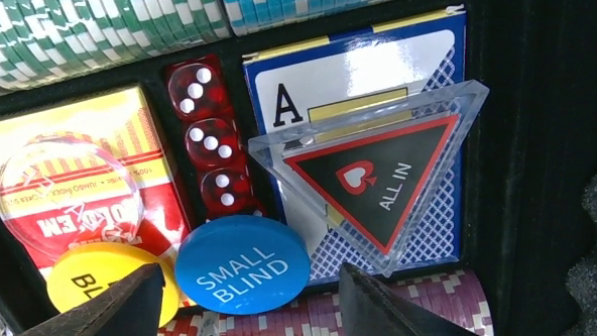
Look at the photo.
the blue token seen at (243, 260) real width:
47 mm.
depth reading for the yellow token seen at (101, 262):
157 mm.
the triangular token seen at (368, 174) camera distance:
138 mm.
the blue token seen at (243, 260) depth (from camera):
154 mm.
